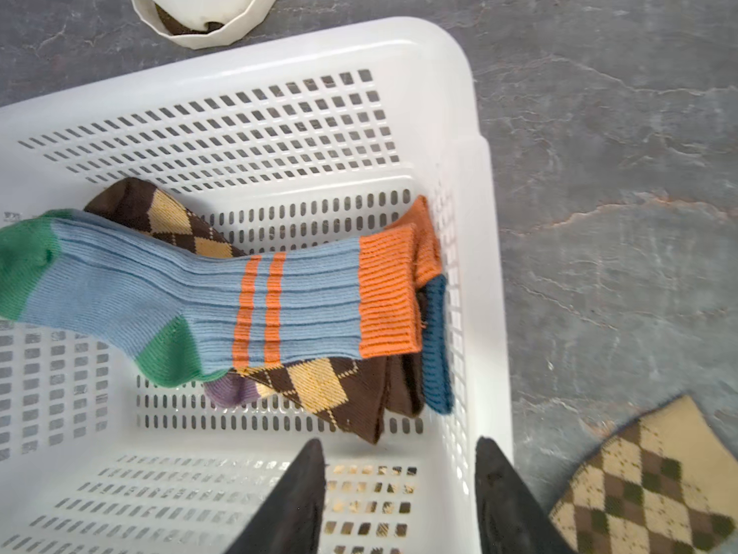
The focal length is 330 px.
How far from the camera would you say the point at (413, 294) is?
[A] 30 cm
[B] 19 cm
[C] 49 cm
[D] 12 cm
[B] 19 cm
In this photo, does the dark-brown argyle socks at (330, 393) lie less than 17 cm from the point the shot was taken from?
[A] Yes
[B] No
[B] No
In terms of depth, which comes first from the camera: the point at (311, 8) or the point at (187, 81)?
[A] the point at (311, 8)
[B] the point at (187, 81)
[B] the point at (187, 81)
Which is closer to where the photo was taken from, the point at (241, 518) or the point at (78, 81)?
[A] the point at (78, 81)
[B] the point at (241, 518)
[B] the point at (241, 518)
In this photo, does the point at (577, 31) lie less than 10 cm from the point the shot was taken from?
[A] Yes
[B] No
[B] No
i need the depth for the point at (330, 263)
[A] 36 cm
[B] 21 cm
[C] 61 cm
[D] 12 cm
[B] 21 cm
Any idea how far the point at (78, 81) is from the dark-brown argyle socks at (330, 393)?
[A] 24 cm
[B] 64 cm
[C] 39 cm
[C] 39 cm
